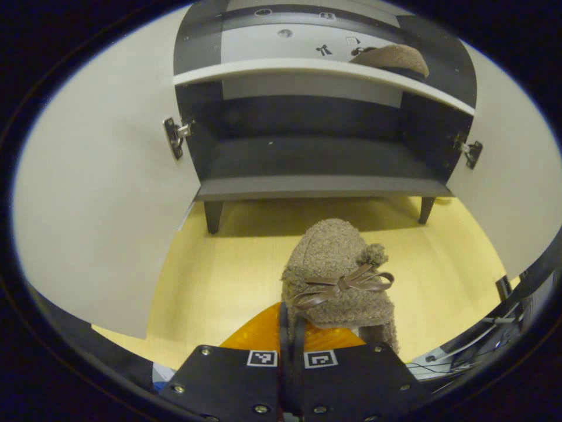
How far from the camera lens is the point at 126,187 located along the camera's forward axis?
0.10 m

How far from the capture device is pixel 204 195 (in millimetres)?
232

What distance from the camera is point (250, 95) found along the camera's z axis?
1.165 ft

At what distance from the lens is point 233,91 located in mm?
337

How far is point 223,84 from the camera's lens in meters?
0.31
